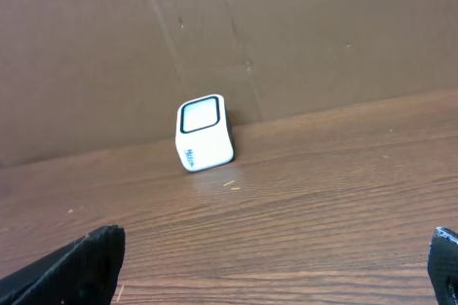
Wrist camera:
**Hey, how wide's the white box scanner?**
95 millimetres.

